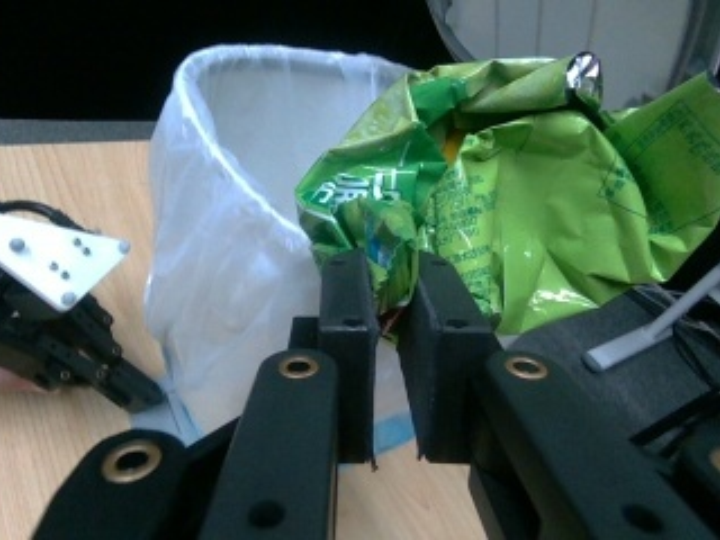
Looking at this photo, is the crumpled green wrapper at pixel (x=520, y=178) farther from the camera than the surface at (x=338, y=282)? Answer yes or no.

Yes

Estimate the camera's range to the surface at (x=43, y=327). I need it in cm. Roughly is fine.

28 cm

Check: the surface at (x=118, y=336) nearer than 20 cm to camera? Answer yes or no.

No

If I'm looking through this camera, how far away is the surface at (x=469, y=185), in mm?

128 mm

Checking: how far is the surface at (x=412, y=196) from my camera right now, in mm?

122 mm

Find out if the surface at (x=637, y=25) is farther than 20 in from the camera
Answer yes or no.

No

